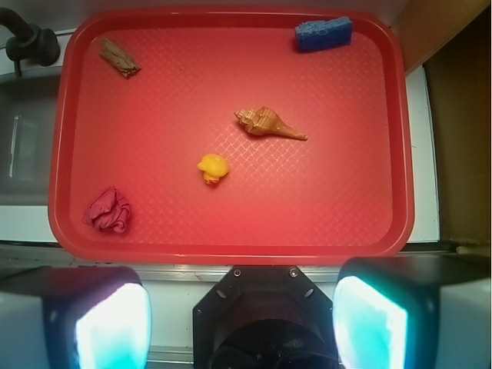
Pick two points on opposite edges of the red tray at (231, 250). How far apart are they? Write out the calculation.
True size ~ 42.7 cm
Edge pixels: (54, 134), (409, 137)
Size in the image = sqrt((409 - 54)**2 + (137 - 134)**2) = 355 px
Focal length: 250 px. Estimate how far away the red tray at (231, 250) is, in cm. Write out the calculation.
Distance from the camera = focal length * true size / size in the image = 250 * 42.7 / 355 = 30.1 cm
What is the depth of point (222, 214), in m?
0.30
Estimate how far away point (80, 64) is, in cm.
31.4
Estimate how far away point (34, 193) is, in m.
0.31
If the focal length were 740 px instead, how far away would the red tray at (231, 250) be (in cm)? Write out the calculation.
Distance from the camera = focal length * true size / size in the image = 740 * 42.7 / 355 = 89.0 cm
